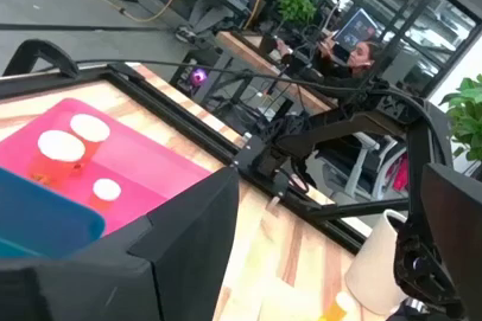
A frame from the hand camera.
Is the white cap at [58, 145] left or right of the robot hand?
left

How much more forward travel do the fingers need to be level with the white cap at [58, 145]?
274 mm

